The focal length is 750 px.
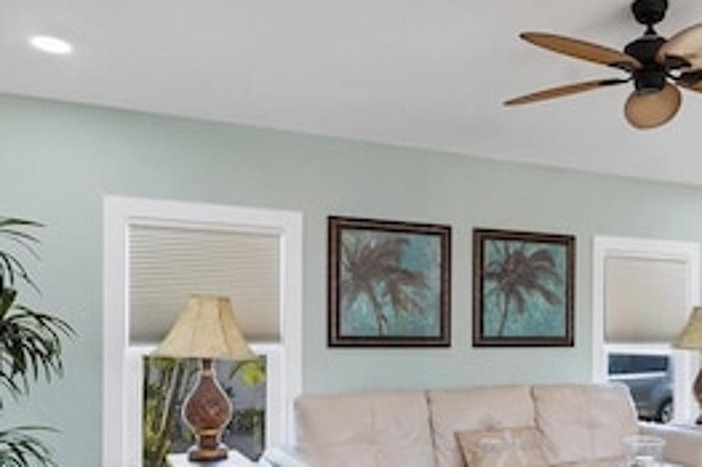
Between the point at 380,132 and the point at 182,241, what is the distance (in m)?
1.25

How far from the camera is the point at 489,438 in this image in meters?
4.12

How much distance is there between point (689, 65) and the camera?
2.69 metres

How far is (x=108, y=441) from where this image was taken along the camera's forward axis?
164 inches

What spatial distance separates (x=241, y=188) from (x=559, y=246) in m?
2.05

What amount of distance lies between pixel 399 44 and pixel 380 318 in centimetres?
174

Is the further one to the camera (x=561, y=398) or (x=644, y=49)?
(x=561, y=398)

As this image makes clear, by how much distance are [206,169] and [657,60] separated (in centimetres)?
259

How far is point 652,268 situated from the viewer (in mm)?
5275

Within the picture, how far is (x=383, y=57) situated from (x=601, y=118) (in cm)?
143

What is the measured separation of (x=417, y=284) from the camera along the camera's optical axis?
186 inches

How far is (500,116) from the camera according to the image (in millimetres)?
4282

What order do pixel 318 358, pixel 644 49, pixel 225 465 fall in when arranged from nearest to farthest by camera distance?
pixel 644 49 < pixel 225 465 < pixel 318 358

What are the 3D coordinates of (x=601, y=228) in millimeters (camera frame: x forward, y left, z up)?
(5139, -1780, 49)

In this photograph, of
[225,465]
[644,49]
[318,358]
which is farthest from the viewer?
[318,358]

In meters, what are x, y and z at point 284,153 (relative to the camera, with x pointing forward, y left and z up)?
(4.61, 0.33, 0.43)

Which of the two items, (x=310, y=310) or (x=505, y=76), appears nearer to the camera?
(x=505, y=76)

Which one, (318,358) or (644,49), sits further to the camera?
(318,358)

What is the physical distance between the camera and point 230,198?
4499mm

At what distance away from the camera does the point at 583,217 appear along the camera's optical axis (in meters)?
5.10

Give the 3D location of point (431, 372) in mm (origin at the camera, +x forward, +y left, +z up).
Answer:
(4701, -517, -878)

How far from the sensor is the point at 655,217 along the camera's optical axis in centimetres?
528

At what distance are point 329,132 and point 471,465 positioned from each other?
2.08 meters
